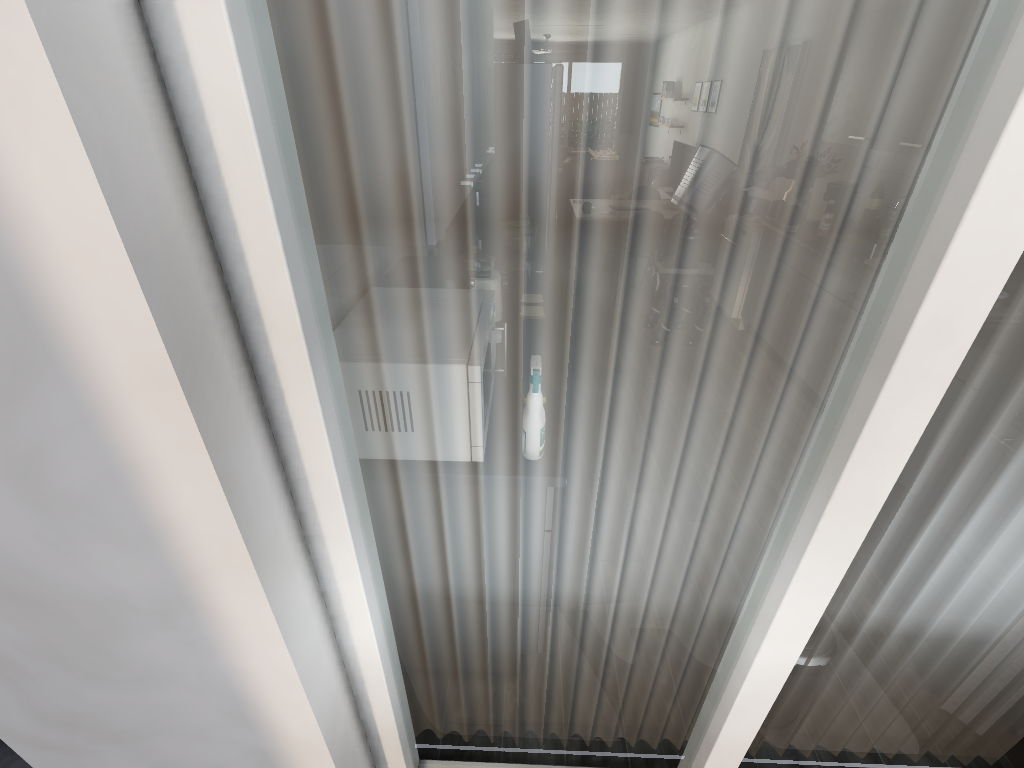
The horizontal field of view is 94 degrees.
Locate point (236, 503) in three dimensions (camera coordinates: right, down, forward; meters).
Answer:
(-0.344, 0.149, 0.602)

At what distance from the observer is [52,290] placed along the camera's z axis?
0.450 metres

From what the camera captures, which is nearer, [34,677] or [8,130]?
[8,130]

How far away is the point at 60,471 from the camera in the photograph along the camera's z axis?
1.863 feet

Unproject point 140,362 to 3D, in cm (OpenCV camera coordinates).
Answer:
(-37.5, -2.2, 48.7)

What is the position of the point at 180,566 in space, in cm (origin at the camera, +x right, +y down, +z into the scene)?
(-44.8, 24.6, 65.0)

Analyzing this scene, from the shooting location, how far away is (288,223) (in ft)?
1.822

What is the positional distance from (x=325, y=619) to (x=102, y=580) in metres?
0.352

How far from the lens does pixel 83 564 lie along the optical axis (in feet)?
2.150

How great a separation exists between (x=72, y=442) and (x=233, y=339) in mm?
202

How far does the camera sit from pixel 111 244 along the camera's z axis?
42.5 cm

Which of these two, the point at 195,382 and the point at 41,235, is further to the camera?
the point at 195,382

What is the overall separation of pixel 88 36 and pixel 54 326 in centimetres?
26.0

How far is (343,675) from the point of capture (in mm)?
985

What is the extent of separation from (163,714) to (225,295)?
811mm

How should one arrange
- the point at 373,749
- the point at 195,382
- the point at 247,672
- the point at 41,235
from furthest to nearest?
1. the point at 373,749
2. the point at 247,672
3. the point at 195,382
4. the point at 41,235

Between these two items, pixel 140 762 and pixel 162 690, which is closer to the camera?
pixel 162 690

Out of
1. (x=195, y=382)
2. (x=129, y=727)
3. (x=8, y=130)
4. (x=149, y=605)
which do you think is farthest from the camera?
(x=129, y=727)

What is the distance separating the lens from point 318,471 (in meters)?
0.714

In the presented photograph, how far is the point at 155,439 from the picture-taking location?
538 millimetres

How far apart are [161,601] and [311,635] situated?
0.792 ft

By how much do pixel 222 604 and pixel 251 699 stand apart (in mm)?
266

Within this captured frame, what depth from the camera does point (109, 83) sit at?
40.7cm
